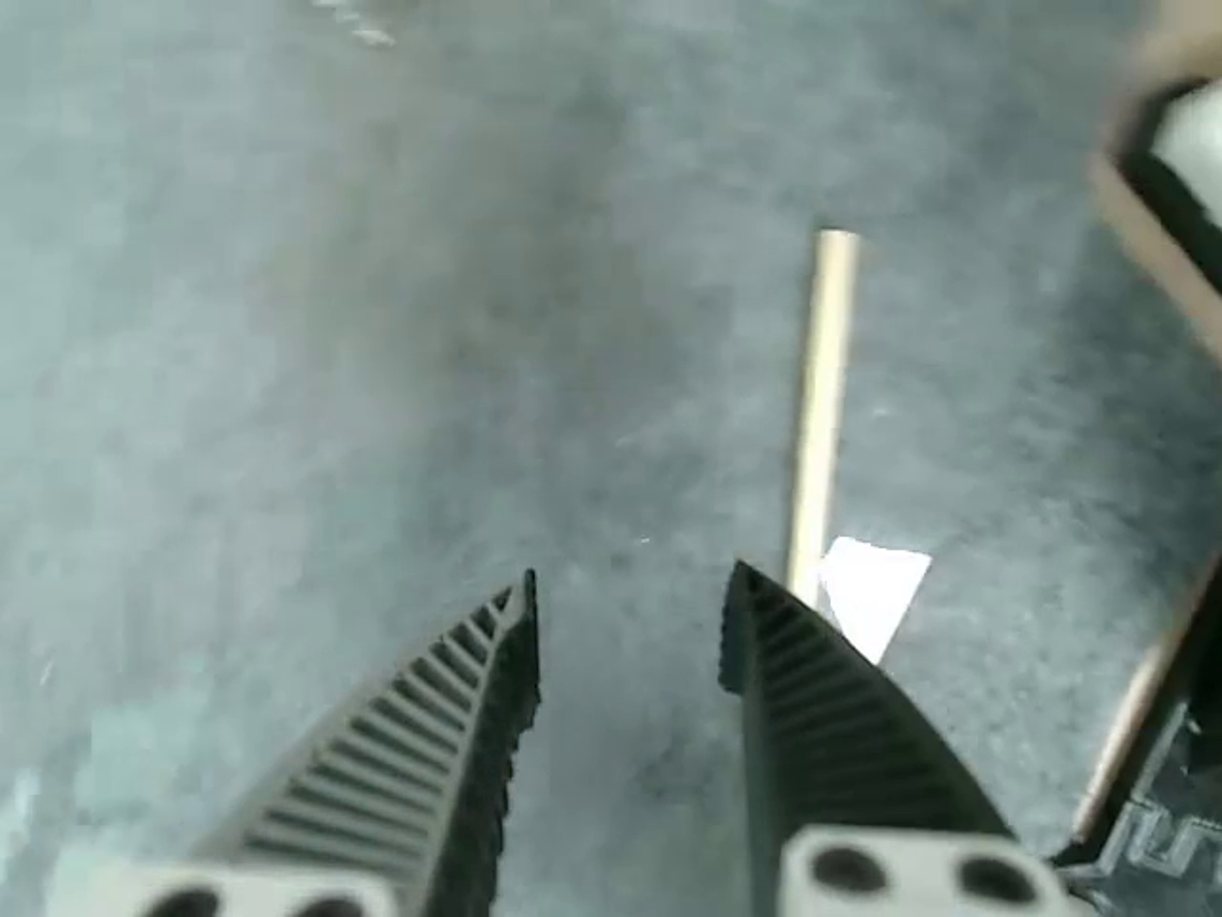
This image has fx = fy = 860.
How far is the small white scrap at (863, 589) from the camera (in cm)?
17.4
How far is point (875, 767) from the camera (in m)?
0.087
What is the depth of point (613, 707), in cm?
19.0
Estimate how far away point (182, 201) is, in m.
0.187
